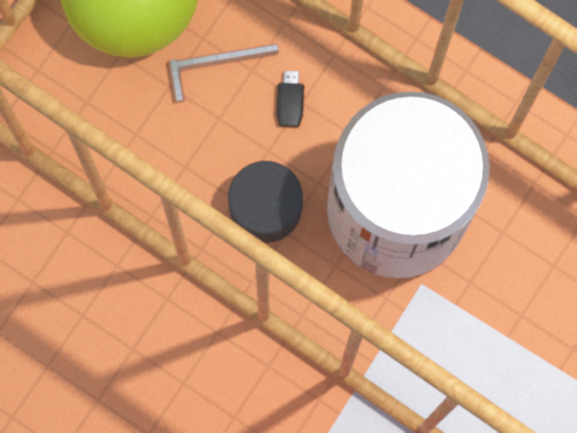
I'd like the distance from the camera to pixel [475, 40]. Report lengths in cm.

168.6 cm

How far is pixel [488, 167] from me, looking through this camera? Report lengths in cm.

89.4 cm

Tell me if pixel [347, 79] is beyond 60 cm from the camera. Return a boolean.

true

